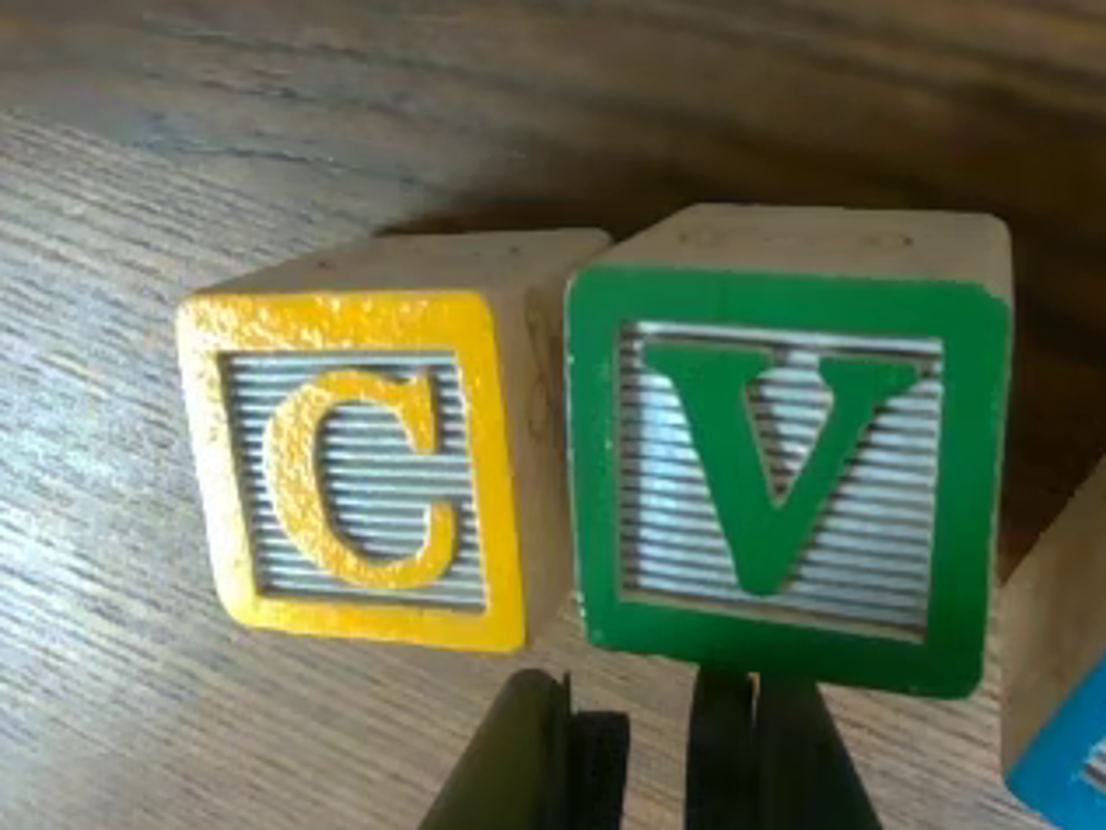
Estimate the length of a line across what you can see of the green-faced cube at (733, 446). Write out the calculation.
True size ≈ 2.8 cm
Edges: (573, 440), (1000, 457)
Apparent size = √((1000 - 573)² + (457 - 440)²) = 427 px
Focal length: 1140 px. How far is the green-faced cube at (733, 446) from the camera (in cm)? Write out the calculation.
Distance from the camera = focal length · true size / apparent size = 1140 · 2.8 / 427 = 7.5 cm
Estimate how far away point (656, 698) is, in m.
0.124
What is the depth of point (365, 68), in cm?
11.8
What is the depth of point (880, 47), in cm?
10.0
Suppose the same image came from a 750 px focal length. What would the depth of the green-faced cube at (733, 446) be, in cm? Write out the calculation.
Distance from the camera = focal length · true size / apparent size = 750 · 2.8 / 427 = 4.9 cm
